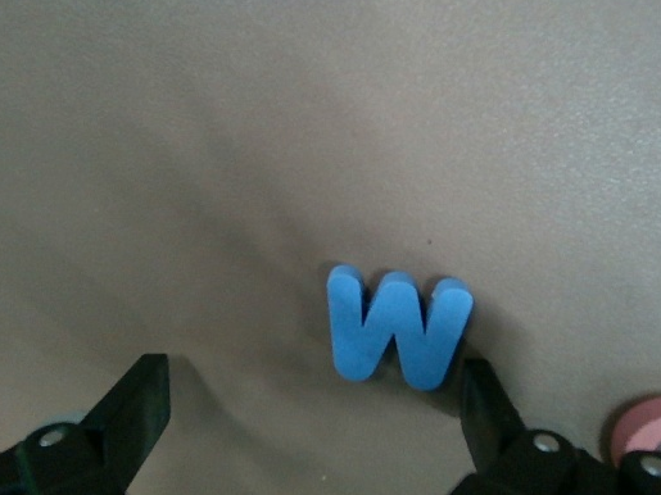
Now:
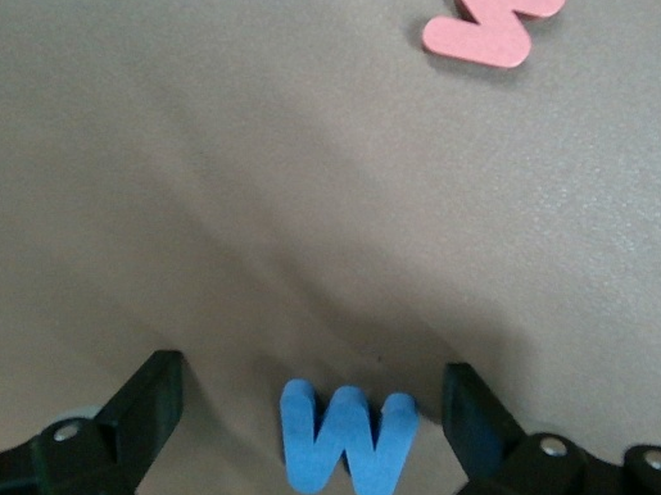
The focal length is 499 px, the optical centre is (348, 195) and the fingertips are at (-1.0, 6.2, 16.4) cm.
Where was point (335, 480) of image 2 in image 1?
[382, 370]
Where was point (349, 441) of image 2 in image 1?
[399, 325]
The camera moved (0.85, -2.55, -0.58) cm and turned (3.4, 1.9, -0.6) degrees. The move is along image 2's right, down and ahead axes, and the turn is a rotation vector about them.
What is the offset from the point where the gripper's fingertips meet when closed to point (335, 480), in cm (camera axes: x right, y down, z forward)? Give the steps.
In image 1: (382, 370)
Lens distortion: small
Without the rotation = (382, 370) rotated by (-3.4, -1.9, 0.6) degrees = (364, 404)
Parallax in y = 404 - 480 = -76 px
Pixels from centre = 404 - 195 = 209 px
Depth = (focal length × move down - pixels from centre × move ahead) / parallax = (499 × (-2.55) - 209 × (-0.58)) / (-76) = (-1272.45 - (-121.22)) / (-76) = -1151.23 / (-76) = 15.1 cm
Right of the camera = (x - centre x) × depth / focal length = (335 - 348) × 15.1 / 499 = -0.4 cm
Down from the camera = (y - centre y) × depth / focal length = (480 - 195) × 15.1 / 499 = 8.6 cm
Offset = (right, down, depth) - fingertips = (-0.4, 8.6, 15.1) - (-1.0, 6.2, 16.4) = (0.6, 2.4, -1.3) cm
Is that point where the fingertips would close? no
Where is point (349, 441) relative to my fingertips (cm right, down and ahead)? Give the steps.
In image 1: (399, 325)
Lens distortion: small
Without the rotation = (399, 325) rotated by (-3.4, -1.9, 0.6) degrees = (382, 357)
Parallax in y = 357 - 441 = -84 px
Pixels from centre = 357 - 195 = 162 px
Depth = (focal length × move down - pixels from centre × move ahead) / parallax = (499 × (-2.55) - 162 × (-0.58)) / (-84) = (-1272.45 - (-93.96)) / (-84) = -1178.49 / (-84) = 14.0 cm
Right of the camera = (x - centre x) × depth / focal length = (349 - 348) × 14.0 / 499 = 0.0 cm
Down from the camera = (y - centre y) × depth / focal length = (441 - 195) × 14.0 / 499 = 6.9 cm
Offset = (right, down, depth) - fingertips = (0.0, 6.9, 14.0) - (-1.0, 6.2, 16.4) = (1.0, 0.7, -2.4) cm
Is that point where the fingertips would close? yes
